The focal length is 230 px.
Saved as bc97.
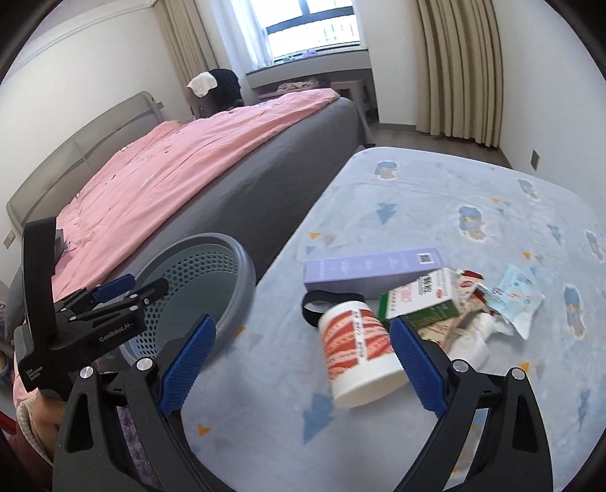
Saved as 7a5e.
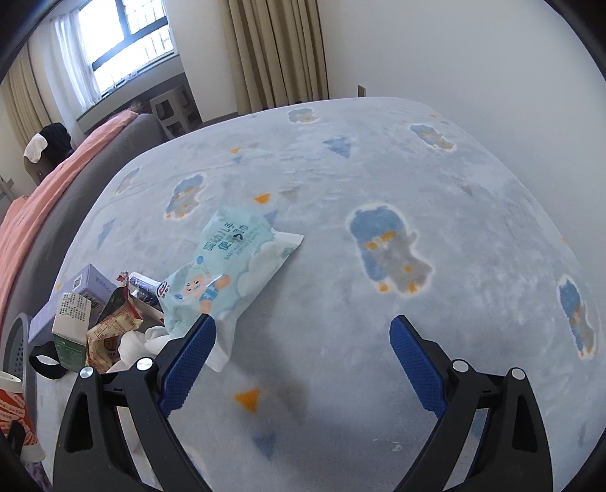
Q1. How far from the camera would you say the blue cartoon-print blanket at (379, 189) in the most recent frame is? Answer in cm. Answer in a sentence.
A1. The blue cartoon-print blanket at (379, 189) in the most recent frame lies at roughly 20.6 cm from the camera.

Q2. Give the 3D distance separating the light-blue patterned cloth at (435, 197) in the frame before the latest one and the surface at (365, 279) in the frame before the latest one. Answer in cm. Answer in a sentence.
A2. Measured point to point, the light-blue patterned cloth at (435, 197) in the frame before the latest one and the surface at (365, 279) in the frame before the latest one are 24.3 cm apart.

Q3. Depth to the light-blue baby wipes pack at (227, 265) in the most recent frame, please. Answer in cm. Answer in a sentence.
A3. As far as I can tell, the light-blue baby wipes pack at (227, 265) in the most recent frame is 14.1 cm from the camera.

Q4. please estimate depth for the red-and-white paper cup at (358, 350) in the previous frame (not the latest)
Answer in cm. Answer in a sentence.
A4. The camera is separated from the red-and-white paper cup at (358, 350) in the previous frame (not the latest) by 16.1 cm.

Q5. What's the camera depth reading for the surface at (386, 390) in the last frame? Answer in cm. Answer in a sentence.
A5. Along the camera's viewing axis, the surface at (386, 390) in the last frame is 10.8 cm out.

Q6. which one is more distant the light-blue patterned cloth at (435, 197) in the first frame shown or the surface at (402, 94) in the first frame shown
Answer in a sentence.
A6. Between the light-blue patterned cloth at (435, 197) in the first frame shown and the surface at (402, 94) in the first frame shown, the object deeper in the scene is the surface at (402, 94) in the first frame shown.

